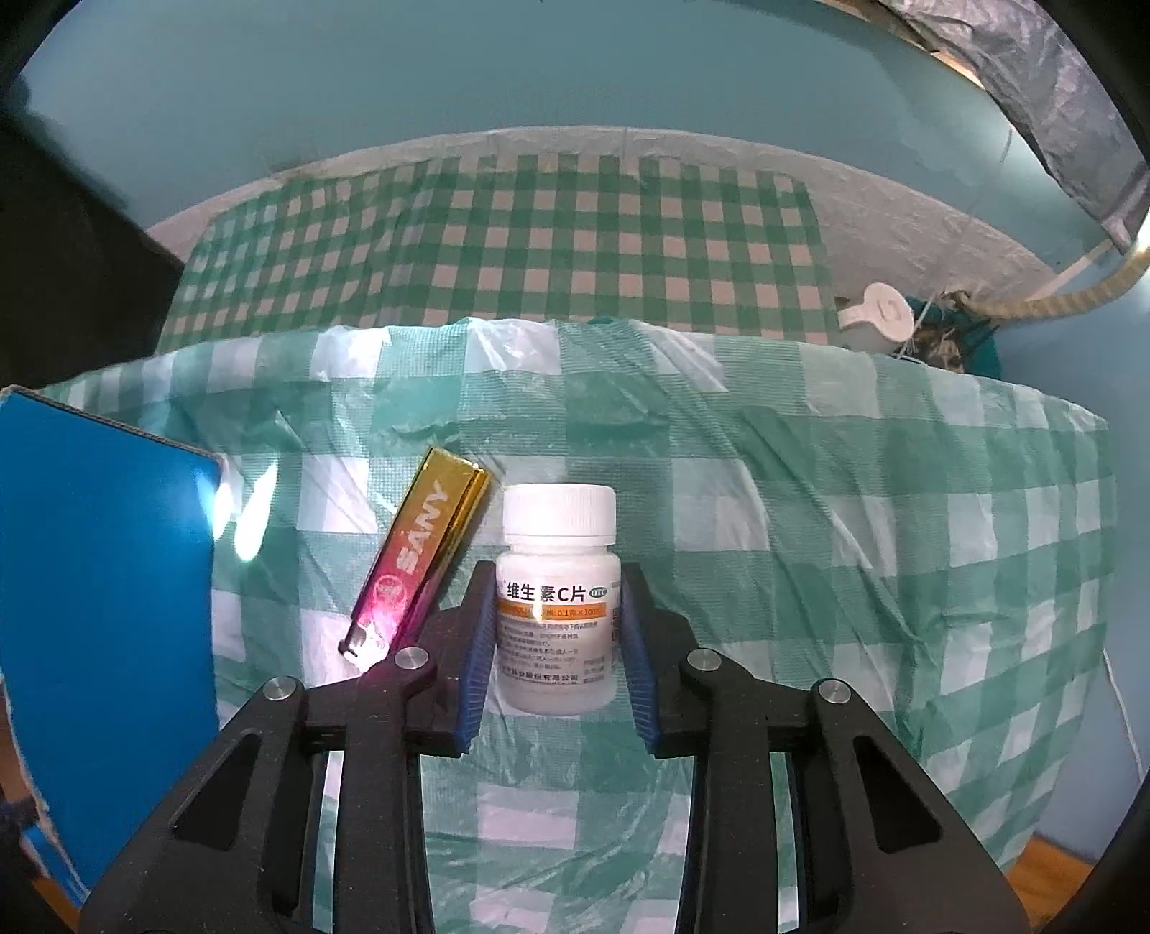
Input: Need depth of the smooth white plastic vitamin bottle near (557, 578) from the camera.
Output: approx. 3.9 in
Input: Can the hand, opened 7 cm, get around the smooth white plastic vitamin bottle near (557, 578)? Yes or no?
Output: yes
